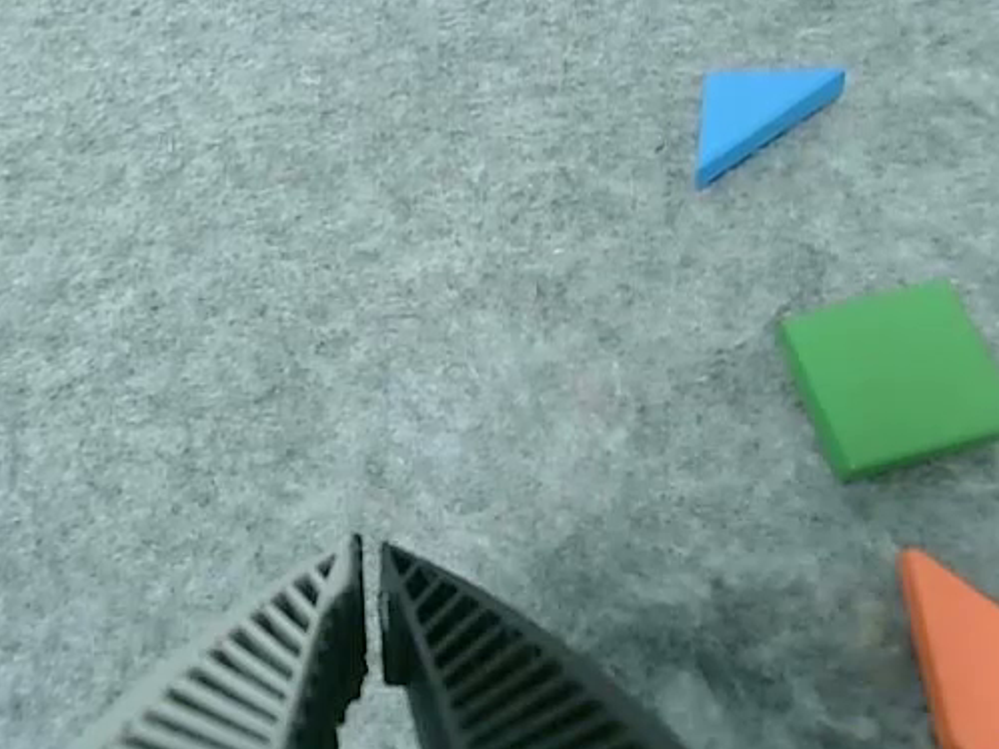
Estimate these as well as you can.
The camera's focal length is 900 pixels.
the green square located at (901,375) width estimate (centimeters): 4
